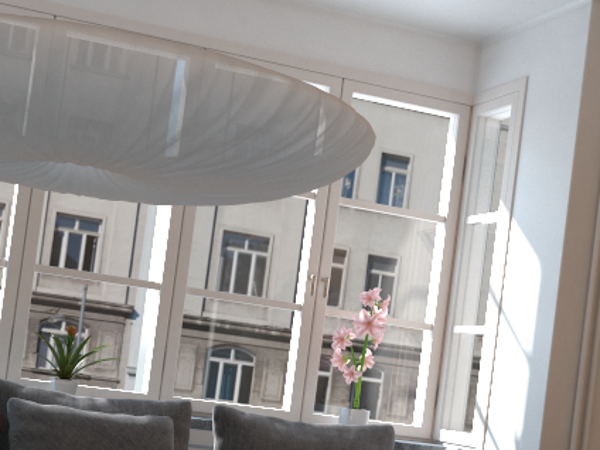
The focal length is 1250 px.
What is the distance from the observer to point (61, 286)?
58397 mm

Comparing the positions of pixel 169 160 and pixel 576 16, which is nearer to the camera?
pixel 169 160

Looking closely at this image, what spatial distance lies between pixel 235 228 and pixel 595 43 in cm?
5117

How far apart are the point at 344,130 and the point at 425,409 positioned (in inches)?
133

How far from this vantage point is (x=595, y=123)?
5.37 metres

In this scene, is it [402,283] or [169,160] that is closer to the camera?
[169,160]

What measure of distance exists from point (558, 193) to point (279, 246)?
50773 mm

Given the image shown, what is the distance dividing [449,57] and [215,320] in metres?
49.9

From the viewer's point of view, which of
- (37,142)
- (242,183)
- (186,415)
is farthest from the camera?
(186,415)

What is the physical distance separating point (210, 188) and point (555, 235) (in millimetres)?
2613

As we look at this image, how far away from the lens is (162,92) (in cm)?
255

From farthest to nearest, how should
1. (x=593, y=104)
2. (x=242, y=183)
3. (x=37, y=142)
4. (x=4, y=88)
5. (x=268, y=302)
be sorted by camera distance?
(x=268, y=302) → (x=593, y=104) → (x=242, y=183) → (x=37, y=142) → (x=4, y=88)

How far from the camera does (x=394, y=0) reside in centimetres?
580

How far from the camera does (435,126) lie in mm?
56612

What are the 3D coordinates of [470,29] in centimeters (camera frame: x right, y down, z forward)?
(81, -92, 608)

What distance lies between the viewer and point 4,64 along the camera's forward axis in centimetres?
250

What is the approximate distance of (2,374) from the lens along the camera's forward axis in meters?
5.33

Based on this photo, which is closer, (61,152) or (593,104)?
(61,152)

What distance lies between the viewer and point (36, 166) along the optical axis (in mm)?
3209

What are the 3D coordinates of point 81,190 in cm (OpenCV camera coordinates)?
(-59, -9, 339)

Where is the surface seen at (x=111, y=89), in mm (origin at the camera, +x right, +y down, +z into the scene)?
(-380, -270, 2536)

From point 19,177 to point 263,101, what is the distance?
93 cm

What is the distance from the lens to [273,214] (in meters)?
56.4
